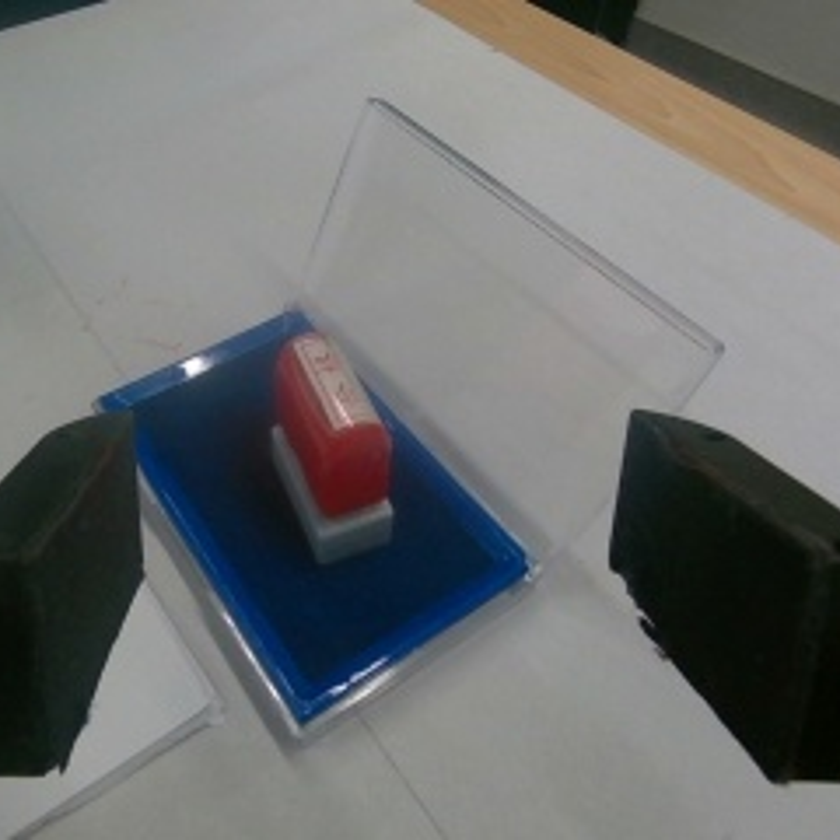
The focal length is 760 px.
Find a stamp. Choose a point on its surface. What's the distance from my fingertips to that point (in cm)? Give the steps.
Where the fingertips would meet: pixel (370, 463), depth ≈ 11.2 cm
Stamp: pixel (330, 421), depth ≈ 20.0 cm
Forward = object depth − fingertip depth = 20.0 − 11.2 = 8.8 cm
Right of the fingertips ≈ -0.3 cm
Down from the fingertips ≈ -0.6 cm
Straight-line distance = √(forward² + right² + down²) = √(8.8² + (-0.3)² + (-0.6)²) = 8.8 cm
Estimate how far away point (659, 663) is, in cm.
22.2
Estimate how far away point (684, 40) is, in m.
1.565
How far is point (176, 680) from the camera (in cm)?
21.6
